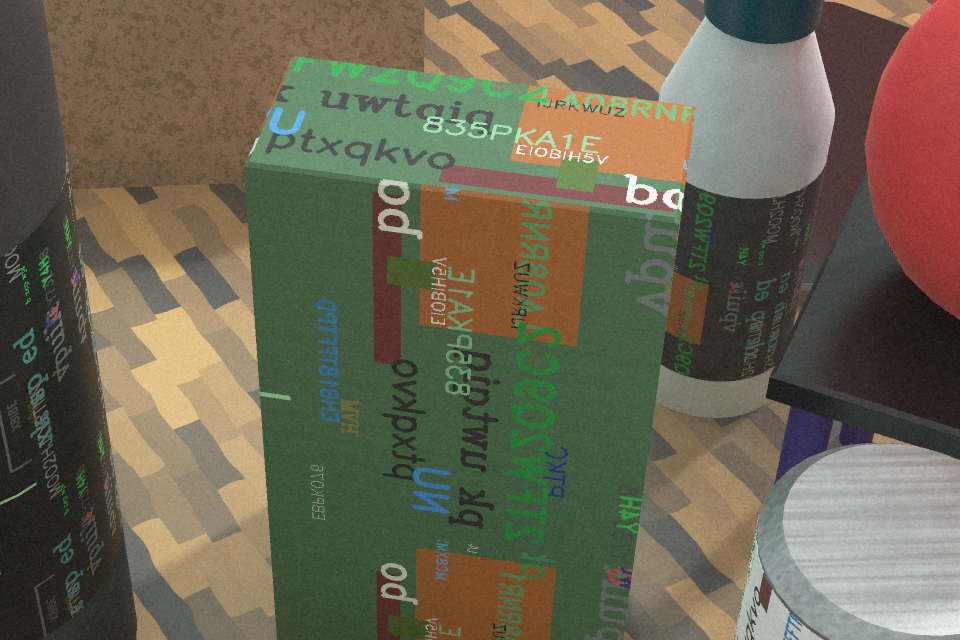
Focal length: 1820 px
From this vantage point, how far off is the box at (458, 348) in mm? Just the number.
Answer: 381
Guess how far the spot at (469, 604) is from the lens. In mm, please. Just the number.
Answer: 436
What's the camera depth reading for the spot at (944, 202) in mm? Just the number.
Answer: 341
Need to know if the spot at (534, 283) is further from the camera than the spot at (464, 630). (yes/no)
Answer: No
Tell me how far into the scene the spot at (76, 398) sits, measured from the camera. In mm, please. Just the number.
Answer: 391
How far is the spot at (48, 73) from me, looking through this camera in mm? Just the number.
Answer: 349
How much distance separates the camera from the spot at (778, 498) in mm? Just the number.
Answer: 332
